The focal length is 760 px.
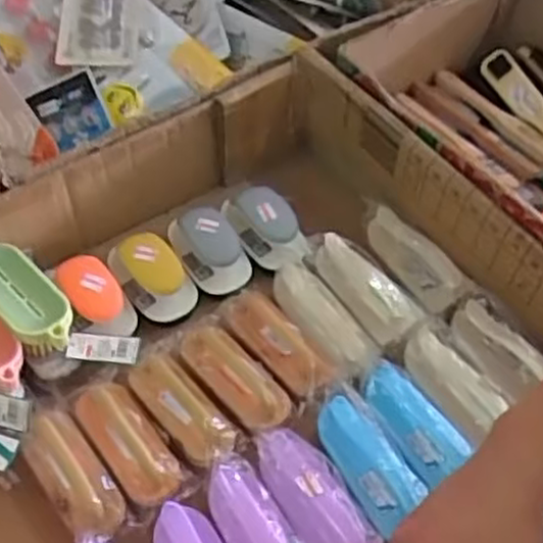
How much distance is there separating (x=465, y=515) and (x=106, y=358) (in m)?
0.40

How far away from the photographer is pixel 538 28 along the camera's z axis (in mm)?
926

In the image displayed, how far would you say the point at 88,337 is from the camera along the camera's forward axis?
755 millimetres

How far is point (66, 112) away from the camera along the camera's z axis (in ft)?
2.97

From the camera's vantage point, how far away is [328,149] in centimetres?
88.3

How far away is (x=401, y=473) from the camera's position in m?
0.65

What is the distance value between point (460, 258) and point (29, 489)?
48.3cm

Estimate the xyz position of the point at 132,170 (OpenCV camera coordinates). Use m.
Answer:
(-0.147, -0.105, 0.826)

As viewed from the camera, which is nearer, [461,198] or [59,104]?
[461,198]

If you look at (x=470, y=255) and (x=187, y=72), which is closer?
(x=470, y=255)

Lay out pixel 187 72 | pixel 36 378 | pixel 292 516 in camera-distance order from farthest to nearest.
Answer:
pixel 187 72 → pixel 36 378 → pixel 292 516

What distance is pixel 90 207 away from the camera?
2.714 ft

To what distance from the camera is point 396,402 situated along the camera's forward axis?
69.8cm

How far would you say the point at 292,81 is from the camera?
84.2cm

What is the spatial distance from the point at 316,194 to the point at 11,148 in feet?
1.15

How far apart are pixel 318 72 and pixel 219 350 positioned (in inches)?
12.84

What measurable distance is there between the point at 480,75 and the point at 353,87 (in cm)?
22.7

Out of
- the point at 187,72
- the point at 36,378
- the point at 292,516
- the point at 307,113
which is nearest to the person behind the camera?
the point at 292,516

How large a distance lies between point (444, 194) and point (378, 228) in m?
0.10

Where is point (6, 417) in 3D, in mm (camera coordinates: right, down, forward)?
(-238, 132, 685)

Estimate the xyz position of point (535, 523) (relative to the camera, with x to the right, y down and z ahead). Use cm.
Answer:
(15.5, 14.8, 43.5)

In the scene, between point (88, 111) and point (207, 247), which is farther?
point (88, 111)

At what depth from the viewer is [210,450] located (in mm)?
682
